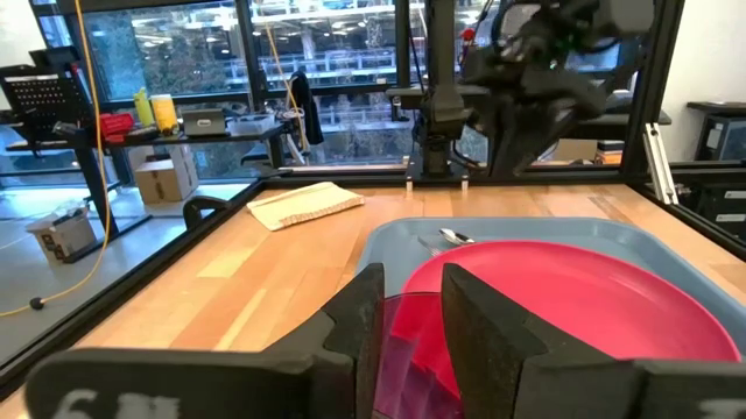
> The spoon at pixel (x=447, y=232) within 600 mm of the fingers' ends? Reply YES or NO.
YES
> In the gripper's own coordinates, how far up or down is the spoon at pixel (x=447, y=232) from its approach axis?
down by 156 mm
